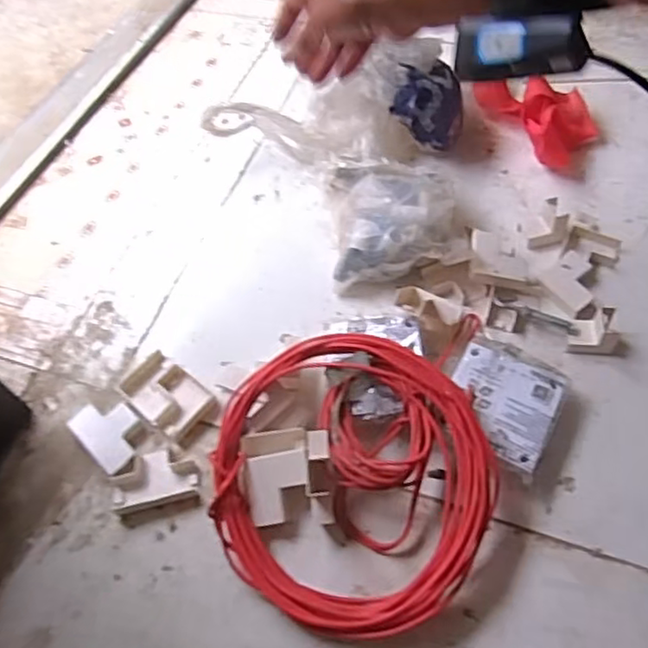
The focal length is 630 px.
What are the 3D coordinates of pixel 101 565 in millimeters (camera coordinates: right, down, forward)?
(-169, 179, 520)

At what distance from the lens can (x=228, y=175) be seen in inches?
28.06

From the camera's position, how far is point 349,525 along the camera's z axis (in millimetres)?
514

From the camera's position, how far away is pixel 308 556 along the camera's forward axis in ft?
1.667

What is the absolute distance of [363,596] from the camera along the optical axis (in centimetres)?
49.0

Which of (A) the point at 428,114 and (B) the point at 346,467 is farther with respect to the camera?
(A) the point at 428,114

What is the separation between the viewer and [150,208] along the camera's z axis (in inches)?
27.36

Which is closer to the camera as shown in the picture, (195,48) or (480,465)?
(480,465)

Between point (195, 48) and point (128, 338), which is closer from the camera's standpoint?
point (128, 338)

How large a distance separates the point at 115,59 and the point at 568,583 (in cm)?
79.2

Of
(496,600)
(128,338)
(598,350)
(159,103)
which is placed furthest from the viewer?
(159,103)

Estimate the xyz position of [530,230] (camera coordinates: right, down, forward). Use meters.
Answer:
(0.207, -0.097, 0.623)

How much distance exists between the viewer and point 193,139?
742 mm

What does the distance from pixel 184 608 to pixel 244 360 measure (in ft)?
0.652

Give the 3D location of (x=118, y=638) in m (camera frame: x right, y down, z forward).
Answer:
(-0.145, 0.218, 0.493)

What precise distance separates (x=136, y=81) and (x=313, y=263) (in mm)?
385

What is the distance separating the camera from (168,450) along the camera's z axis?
1.826 feet

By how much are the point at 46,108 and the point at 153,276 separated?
33.3 centimetres

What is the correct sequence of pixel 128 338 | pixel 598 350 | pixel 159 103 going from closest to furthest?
pixel 598 350, pixel 128 338, pixel 159 103

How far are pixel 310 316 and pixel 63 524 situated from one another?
26.6 cm

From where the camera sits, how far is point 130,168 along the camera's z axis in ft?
2.398

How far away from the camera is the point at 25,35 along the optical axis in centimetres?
106.4

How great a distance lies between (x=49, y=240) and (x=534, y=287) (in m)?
0.504
